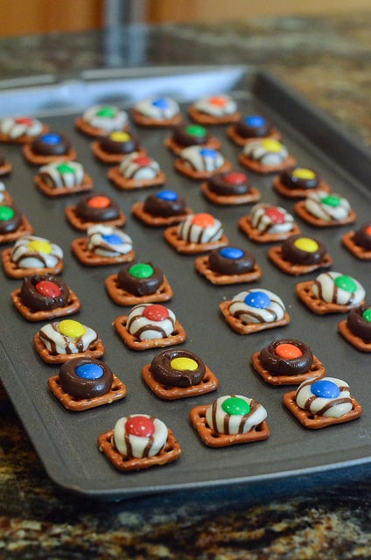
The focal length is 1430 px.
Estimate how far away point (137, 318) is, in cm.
68.8
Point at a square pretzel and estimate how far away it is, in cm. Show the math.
Location: (139, 462)
Opposite edges: (99, 450), (179, 454)
Size in the image = sqrt((179 - 99)^2 + (454 - 450)^2) = 80 px
Actual size ≈ 3.4 cm
Depth = focal length * actual size / size in the image = 1430 * 3.4 / 80 = 60.8 cm
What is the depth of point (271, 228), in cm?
78.1
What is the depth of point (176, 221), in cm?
79.1
